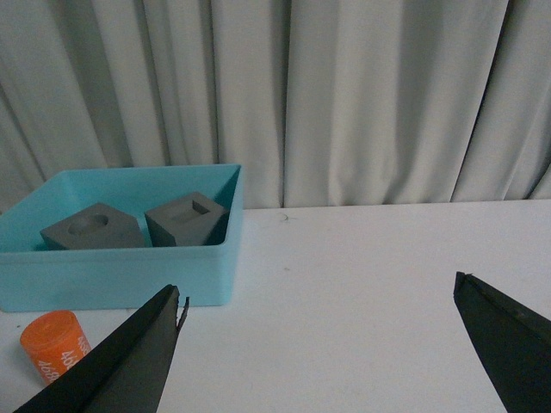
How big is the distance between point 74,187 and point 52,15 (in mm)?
266

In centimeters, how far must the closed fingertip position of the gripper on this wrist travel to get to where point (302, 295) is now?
37.0

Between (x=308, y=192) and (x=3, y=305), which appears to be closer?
(x=3, y=305)

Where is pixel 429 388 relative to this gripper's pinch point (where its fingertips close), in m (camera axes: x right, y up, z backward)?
(0.146, -0.157, -0.242)

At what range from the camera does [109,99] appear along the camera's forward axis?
0.546 meters

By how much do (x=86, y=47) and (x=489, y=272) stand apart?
0.675 meters

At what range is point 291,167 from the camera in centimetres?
60.1

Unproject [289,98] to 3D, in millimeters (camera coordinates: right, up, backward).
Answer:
(21, 174, -530)

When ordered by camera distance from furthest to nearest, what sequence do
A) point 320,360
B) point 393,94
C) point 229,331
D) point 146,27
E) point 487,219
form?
point 487,219, point 393,94, point 146,27, point 229,331, point 320,360

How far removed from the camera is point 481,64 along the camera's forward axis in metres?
0.488

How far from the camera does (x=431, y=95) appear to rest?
1.719ft

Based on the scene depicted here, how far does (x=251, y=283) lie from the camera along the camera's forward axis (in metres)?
0.480

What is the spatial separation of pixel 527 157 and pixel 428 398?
1.576 feet

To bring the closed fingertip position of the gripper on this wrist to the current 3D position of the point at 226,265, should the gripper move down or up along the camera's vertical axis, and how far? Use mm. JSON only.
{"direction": "down", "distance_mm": 43}

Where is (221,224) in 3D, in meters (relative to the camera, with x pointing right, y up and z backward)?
(-0.076, -0.020, -0.481)

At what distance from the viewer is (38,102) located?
20.62 inches

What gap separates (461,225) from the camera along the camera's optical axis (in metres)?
0.585

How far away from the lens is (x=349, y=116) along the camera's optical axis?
1.818ft

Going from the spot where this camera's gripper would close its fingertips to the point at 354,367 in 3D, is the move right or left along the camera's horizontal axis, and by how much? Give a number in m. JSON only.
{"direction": "right", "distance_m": 0.076}

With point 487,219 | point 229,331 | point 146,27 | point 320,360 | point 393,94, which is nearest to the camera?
point 320,360

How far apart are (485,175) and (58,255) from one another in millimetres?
670

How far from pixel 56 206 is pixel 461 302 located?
62.0 cm

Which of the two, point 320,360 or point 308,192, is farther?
point 308,192

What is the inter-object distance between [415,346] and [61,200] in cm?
57.8

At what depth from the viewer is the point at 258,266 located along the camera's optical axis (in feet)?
1.678

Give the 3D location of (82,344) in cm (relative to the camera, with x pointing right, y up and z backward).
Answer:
(-18.8, -13.0, -32.9)

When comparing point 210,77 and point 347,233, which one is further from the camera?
point 347,233
